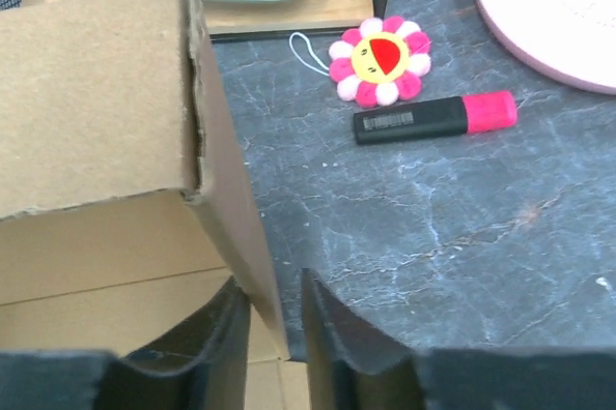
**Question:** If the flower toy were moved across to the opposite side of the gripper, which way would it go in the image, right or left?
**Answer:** Left.

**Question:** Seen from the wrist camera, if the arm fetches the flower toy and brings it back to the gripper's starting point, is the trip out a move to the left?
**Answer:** No.

